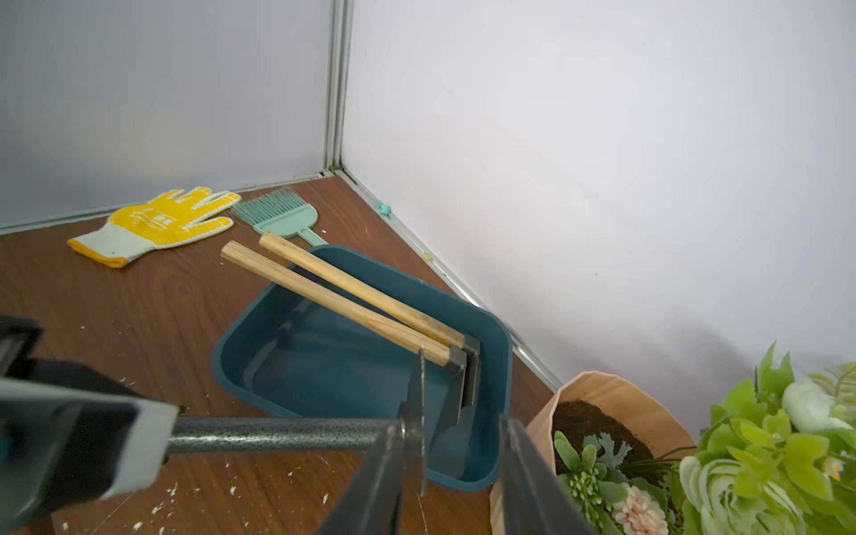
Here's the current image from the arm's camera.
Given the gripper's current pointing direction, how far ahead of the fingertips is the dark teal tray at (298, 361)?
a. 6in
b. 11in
b. 11in
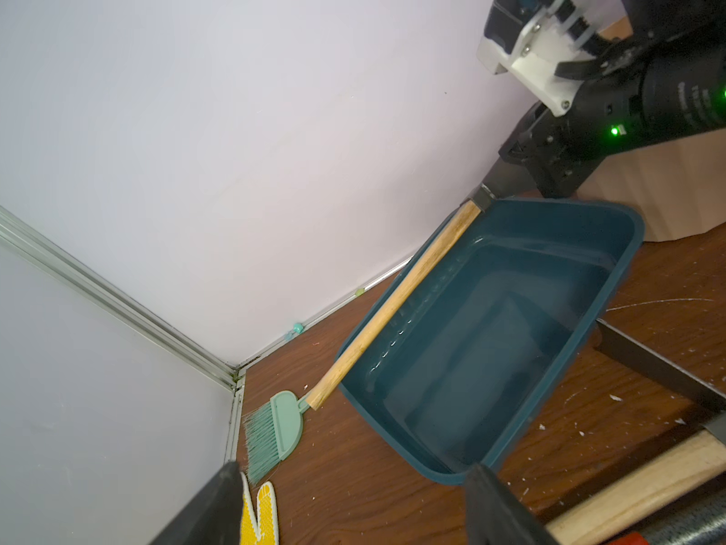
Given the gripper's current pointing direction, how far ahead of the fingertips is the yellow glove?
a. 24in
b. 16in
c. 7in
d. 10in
c. 7in
